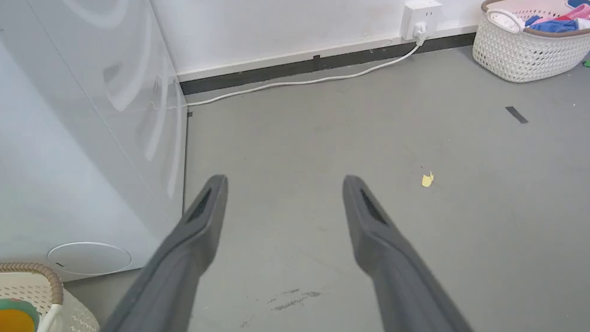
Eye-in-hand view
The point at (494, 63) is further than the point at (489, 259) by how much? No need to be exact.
Approx. 33 cm
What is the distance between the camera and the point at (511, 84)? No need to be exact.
Approx. 82 cm
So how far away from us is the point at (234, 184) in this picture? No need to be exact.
Approx. 63 cm
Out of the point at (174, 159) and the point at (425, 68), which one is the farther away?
The point at (425, 68)
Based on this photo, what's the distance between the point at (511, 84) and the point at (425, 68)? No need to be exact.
Approx. 23 cm
